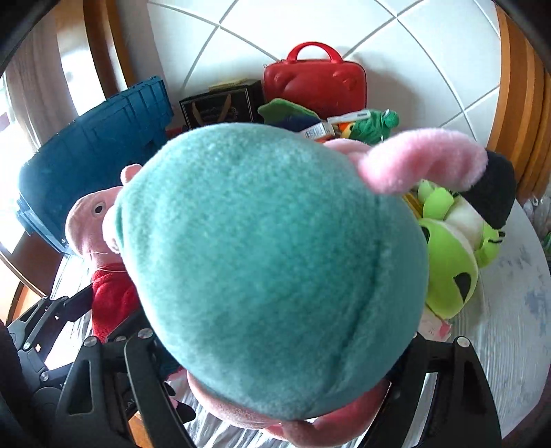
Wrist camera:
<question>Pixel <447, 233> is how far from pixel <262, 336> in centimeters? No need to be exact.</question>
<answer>24 cm</answer>
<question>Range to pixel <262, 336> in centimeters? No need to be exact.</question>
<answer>5 cm</answer>
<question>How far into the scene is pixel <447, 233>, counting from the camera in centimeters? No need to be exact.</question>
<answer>18 cm</answer>
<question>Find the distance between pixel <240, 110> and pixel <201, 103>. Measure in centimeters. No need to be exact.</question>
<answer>14 cm</answer>
